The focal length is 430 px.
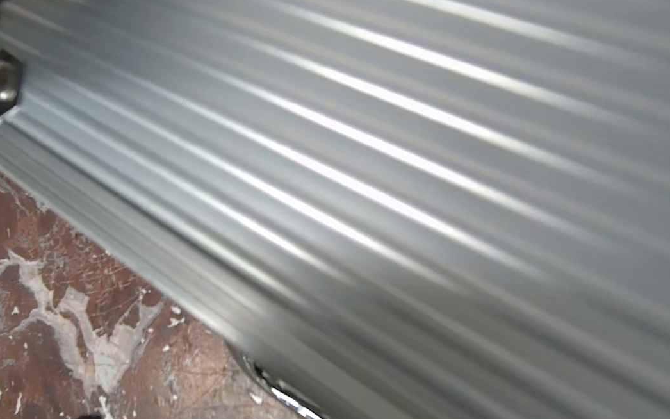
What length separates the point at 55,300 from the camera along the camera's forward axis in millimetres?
151

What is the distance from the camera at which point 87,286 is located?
14.5 cm

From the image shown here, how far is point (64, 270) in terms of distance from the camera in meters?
0.148

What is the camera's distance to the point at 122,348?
143mm

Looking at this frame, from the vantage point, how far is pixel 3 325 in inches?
6.33

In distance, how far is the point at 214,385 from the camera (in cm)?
13.3
